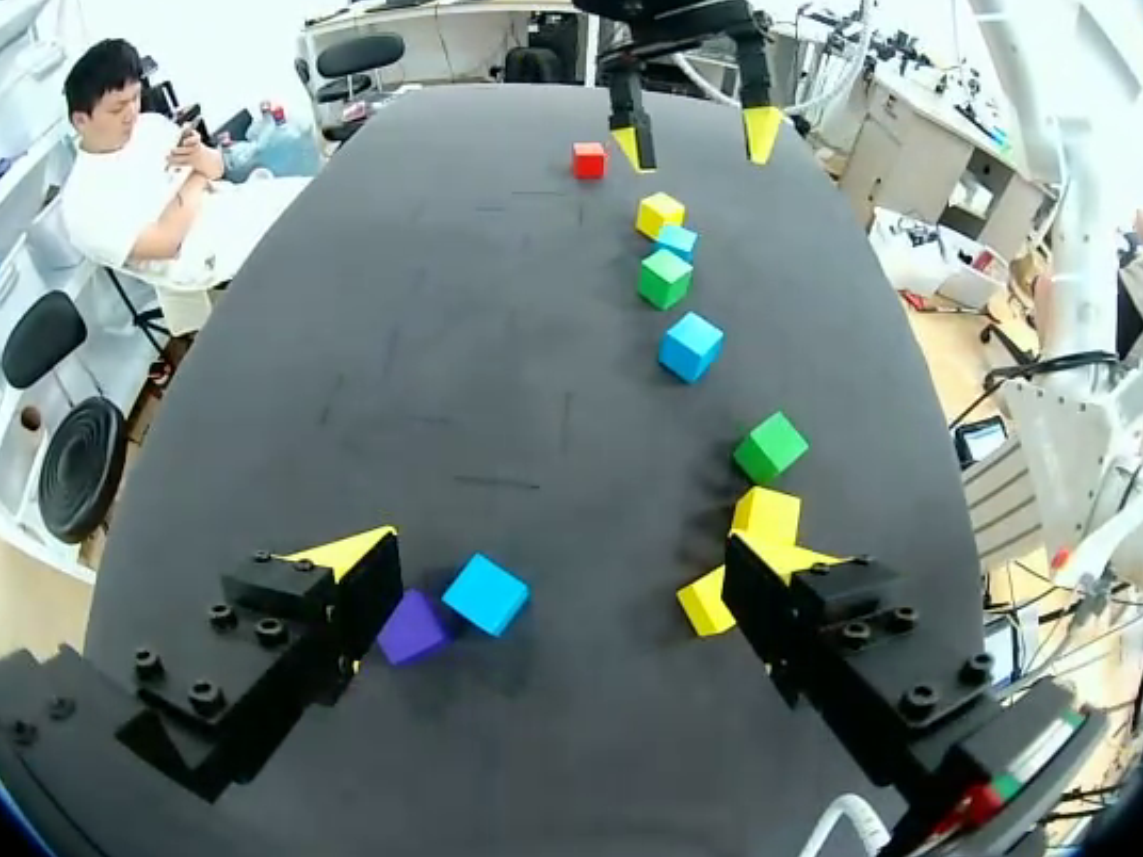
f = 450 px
How wide do my fingers need to spread to hold the blue cube at column 694, row 342? Answer in a sentence.

The blue cube at column 694, row 342 is roughly 0.035 m across.

So how far away from us is the purple cube at column 414, row 629 in this picture? Answer in a sentence.

In this image, the depth of the purple cube at column 414, row 629 is roughly 0.180 m.

Between the green cube at column 664, row 276 and the purple cube at column 414, row 629, how far is it? Answer in a sentence.

From the purple cube at column 414, row 629 to the green cube at column 664, row 276 it is 0.280 m.

